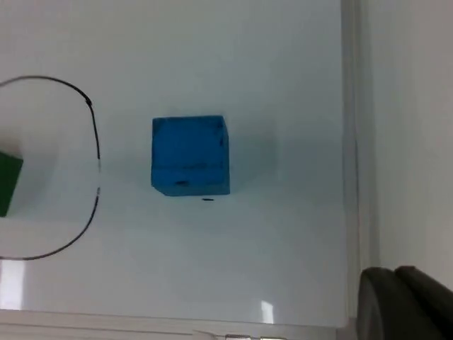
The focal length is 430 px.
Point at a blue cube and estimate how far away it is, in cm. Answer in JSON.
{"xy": [191, 150], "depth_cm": 28.7}
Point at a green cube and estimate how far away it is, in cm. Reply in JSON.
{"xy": [15, 168], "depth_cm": 34.4}
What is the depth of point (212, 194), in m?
0.325
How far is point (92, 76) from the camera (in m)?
0.368
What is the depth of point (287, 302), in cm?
30.6
